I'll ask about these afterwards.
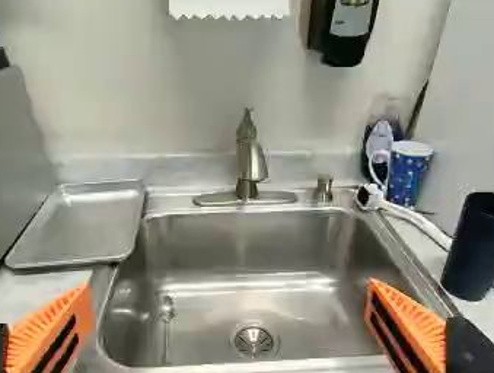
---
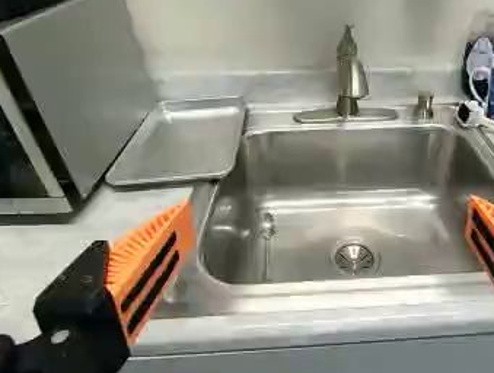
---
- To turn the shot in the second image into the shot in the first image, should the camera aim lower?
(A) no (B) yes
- A
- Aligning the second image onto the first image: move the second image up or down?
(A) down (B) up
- A
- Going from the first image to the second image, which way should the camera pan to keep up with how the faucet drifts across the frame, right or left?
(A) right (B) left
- A
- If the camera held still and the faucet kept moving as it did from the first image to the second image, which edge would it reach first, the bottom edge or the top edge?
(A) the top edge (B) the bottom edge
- A
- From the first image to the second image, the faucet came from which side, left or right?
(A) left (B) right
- A
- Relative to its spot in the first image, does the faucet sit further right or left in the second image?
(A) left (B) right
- B
